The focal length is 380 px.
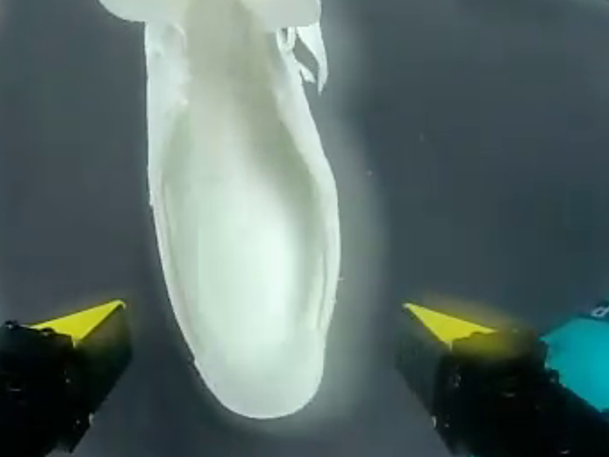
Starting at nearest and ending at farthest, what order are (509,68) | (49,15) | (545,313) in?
1. (49,15)
2. (509,68)
3. (545,313)

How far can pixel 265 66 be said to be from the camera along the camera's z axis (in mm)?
137

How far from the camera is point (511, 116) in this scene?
0.269 m

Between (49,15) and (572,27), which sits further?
(572,27)

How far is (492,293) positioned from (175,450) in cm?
27.3

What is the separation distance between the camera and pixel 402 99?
0.249 metres

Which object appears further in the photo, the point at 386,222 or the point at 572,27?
the point at 572,27

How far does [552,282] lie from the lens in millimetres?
293

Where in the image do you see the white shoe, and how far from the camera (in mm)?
[236,170], 150 mm

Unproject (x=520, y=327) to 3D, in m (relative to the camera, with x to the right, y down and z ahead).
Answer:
(0.192, 0.094, 0.289)

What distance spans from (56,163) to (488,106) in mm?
322

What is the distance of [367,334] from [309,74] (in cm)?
18.3

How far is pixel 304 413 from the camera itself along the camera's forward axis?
25.6 cm

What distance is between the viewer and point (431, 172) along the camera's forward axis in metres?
0.257

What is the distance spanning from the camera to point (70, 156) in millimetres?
210

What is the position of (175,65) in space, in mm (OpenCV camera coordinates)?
(-50, -64, 132)

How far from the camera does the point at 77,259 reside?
217 mm

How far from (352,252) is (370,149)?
2.76 inches
